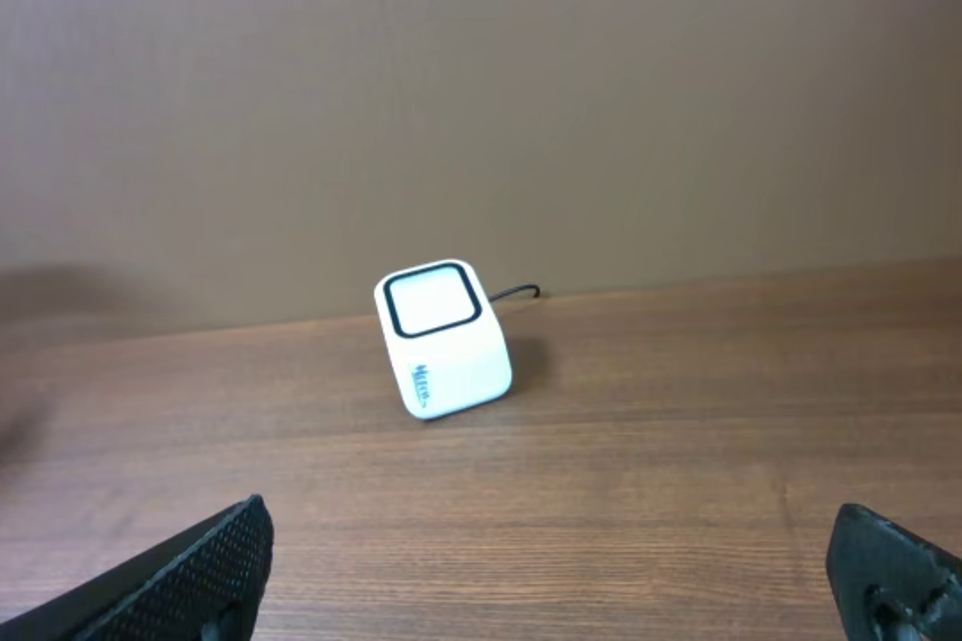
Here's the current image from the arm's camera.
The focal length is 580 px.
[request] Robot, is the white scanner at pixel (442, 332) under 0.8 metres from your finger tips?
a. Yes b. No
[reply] a
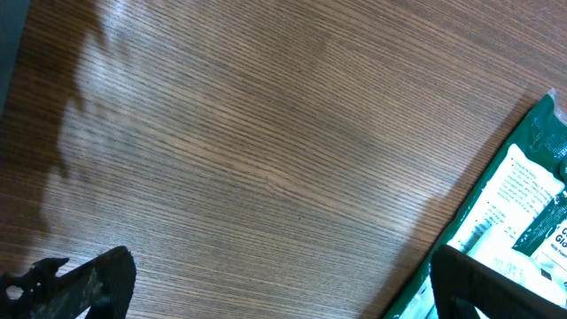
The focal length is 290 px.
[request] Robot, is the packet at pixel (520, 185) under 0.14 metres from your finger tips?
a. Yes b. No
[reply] b
